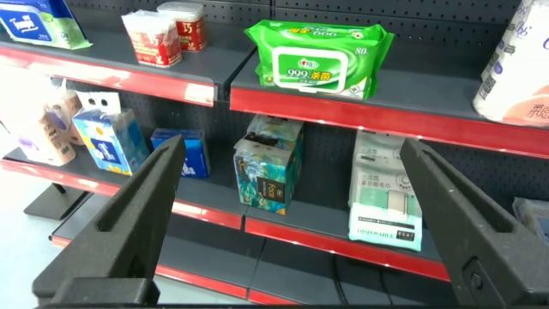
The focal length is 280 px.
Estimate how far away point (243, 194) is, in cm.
75.5
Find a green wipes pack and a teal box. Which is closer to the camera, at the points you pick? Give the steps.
Green wipes pack: pixel (319, 57), depth ≈ 41.8 cm
Teal box: pixel (109, 131), depth ≈ 73.5 cm
Compare the depths: 41.8 < 73.5
Closer to the camera: green wipes pack
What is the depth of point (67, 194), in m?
1.342
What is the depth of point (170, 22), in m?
0.499
